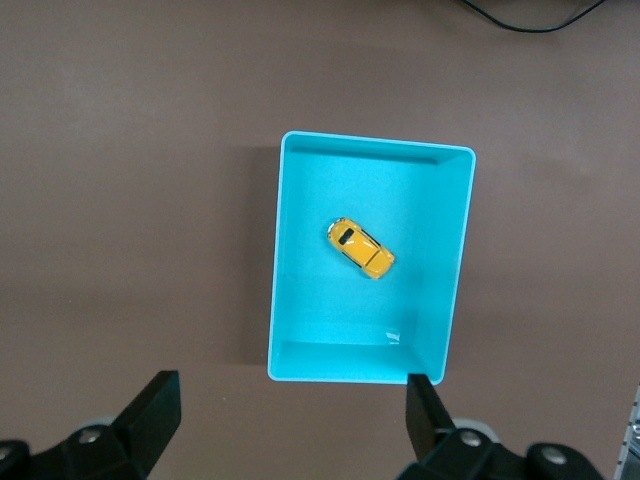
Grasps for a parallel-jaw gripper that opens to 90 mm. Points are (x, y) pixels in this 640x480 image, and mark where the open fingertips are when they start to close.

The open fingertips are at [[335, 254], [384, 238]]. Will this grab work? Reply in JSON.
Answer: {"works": true}

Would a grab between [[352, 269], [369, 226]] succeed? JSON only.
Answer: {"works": true}

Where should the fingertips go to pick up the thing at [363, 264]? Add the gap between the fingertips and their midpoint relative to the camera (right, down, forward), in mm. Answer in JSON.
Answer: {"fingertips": [[344, 262], [373, 229]], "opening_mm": 64, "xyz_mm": [53, 7, 569]}

